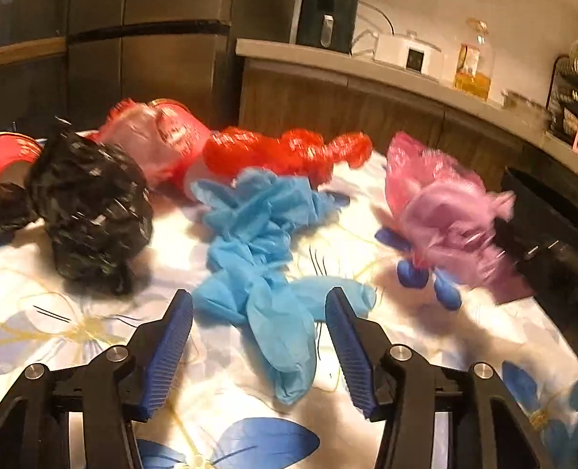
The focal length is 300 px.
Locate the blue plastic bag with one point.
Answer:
(255, 256)

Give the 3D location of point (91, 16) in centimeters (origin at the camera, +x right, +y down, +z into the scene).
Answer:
(-66.8, -76.9, 65.7)

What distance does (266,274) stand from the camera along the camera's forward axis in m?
0.17

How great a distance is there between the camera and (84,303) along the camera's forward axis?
0.435ft

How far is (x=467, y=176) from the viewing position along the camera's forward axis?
222mm

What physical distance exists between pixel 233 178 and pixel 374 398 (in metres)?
0.16

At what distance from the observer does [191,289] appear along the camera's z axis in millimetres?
162

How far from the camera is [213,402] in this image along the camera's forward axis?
11.4 centimetres

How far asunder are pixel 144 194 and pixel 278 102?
79.1cm

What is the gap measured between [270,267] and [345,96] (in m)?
0.75

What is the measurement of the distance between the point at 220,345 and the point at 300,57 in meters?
0.82

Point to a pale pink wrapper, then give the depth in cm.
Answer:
[149,136], 17.5 cm

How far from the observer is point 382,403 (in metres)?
0.07

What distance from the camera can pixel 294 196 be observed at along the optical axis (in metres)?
0.19

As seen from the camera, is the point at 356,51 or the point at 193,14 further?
the point at 356,51

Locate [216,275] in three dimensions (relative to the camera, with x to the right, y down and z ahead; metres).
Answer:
(-0.039, 0.022, 0.156)

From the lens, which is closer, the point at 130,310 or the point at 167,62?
the point at 130,310

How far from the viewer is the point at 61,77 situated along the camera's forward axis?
32.74 inches

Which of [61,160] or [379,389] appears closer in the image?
[379,389]
